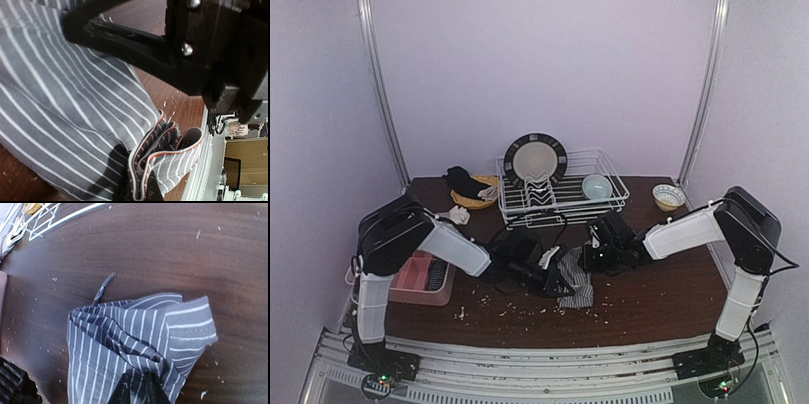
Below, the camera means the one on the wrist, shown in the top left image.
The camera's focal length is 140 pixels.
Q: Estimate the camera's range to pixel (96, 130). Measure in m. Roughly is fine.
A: 0.08 meters
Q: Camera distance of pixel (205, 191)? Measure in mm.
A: 301 millimeters
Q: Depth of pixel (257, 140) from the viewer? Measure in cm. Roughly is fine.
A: 208 centimeters
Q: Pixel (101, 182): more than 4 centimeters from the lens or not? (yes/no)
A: yes
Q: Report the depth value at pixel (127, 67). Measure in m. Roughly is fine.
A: 0.09 meters
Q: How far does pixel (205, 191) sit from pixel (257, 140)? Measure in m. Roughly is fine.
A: 2.91 meters
